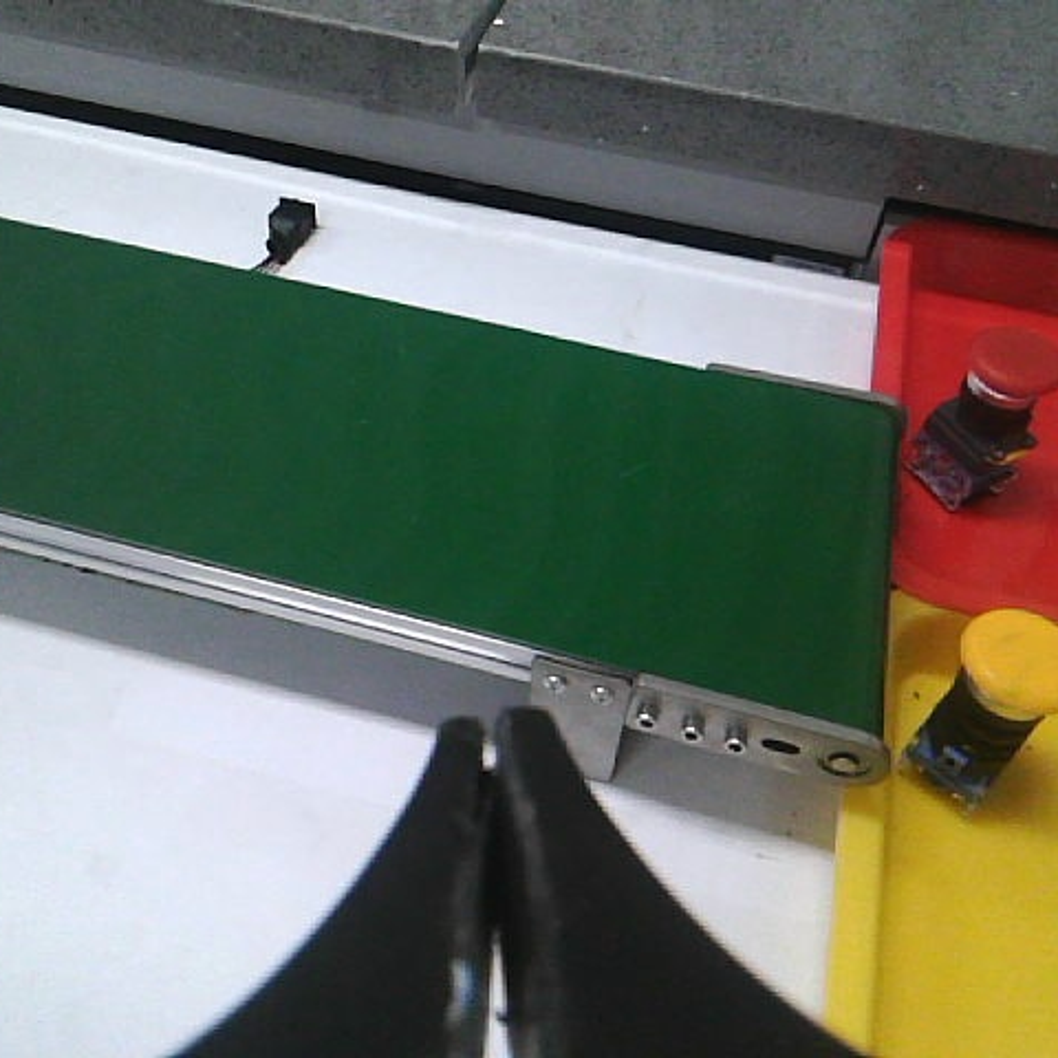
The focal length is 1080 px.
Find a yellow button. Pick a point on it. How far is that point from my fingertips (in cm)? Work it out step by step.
Where the fingertips would meet: at (517, 801), depth ≈ 11.7 cm
Yellow button: at (1028, 671), depth ≈ 34.0 cm
Forward = object depth − fingertip depth = 34.0 − 11.7 = 22.3 cm
Right of the fingertips ≈ 16.5 cm
Down from the fingertips ≈ 2.0 cm
Straight-line distance = √(forward² + right² + down²) = √(22.3² + 16.5² + 2.0²) = 27.8 cm
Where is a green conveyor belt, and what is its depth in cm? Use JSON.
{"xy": [563, 497], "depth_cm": 39.1}
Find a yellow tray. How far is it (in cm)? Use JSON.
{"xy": [1021, 926], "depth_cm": 36.2}
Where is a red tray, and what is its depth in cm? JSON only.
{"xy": [1021, 549], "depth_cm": 46.5}
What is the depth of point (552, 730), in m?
0.106
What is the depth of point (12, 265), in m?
0.464
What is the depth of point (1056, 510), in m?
0.480
